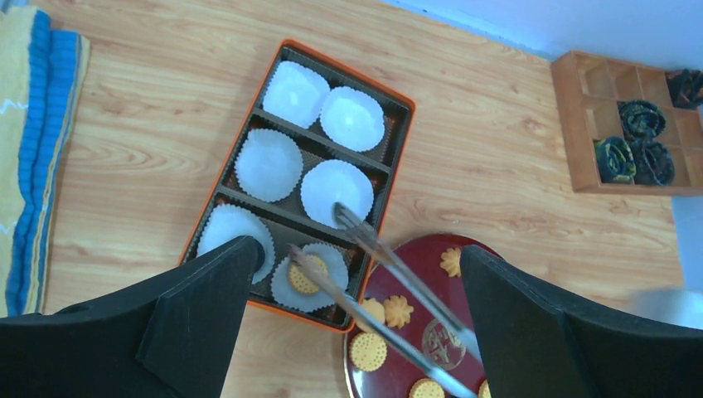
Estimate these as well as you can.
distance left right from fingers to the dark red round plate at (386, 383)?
3.7 cm right
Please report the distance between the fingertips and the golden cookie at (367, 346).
33.5 cm
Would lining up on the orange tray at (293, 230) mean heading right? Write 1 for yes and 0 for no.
0
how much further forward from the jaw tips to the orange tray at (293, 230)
17.8 cm
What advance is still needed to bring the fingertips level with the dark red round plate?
3.3 cm
